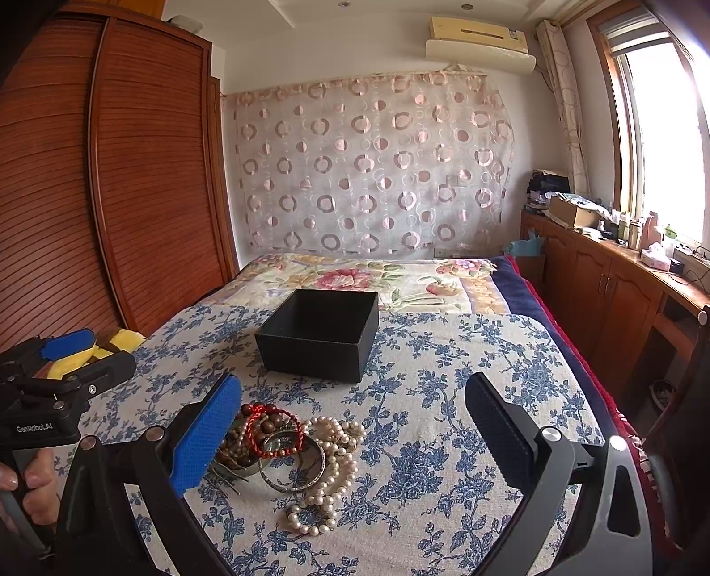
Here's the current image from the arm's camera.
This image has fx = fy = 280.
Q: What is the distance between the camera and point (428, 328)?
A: Roughly 39.8 cm.
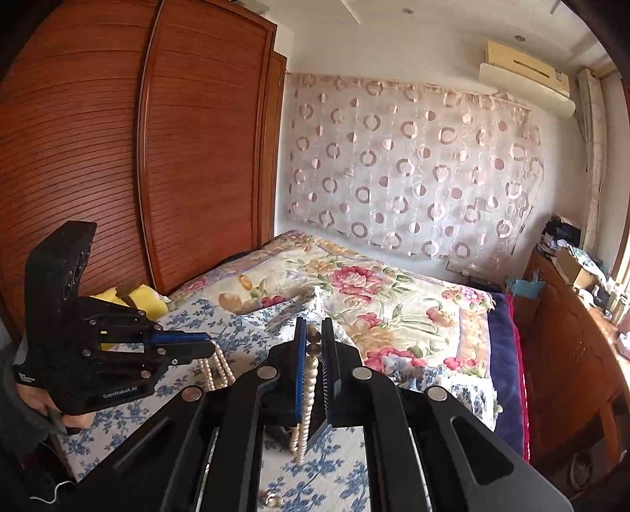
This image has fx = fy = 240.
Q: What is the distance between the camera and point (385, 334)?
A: Roughly 88.1 cm.
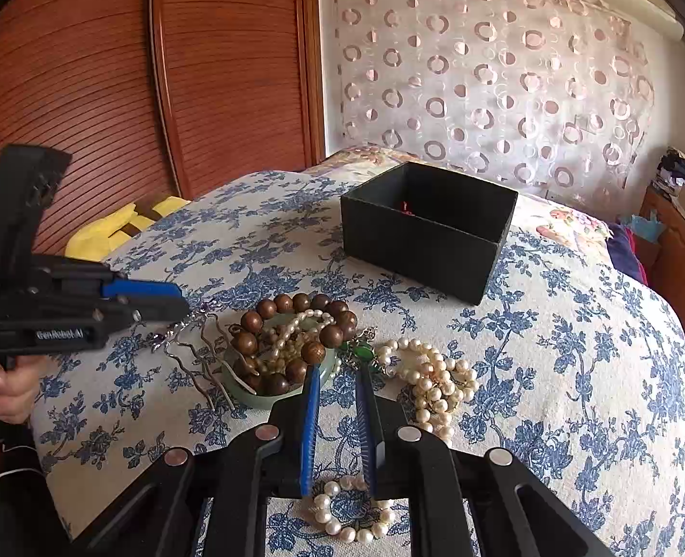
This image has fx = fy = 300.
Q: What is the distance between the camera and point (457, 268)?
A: Roughly 20.3 cm.
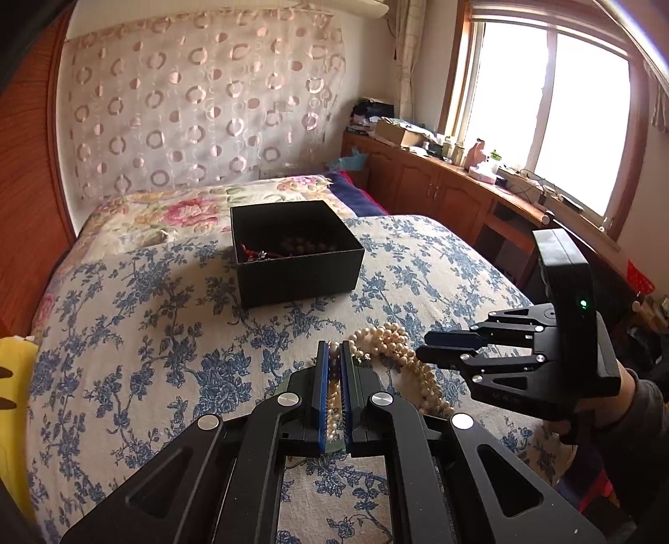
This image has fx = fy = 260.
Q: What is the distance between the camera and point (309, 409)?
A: Roughly 7.9 cm.
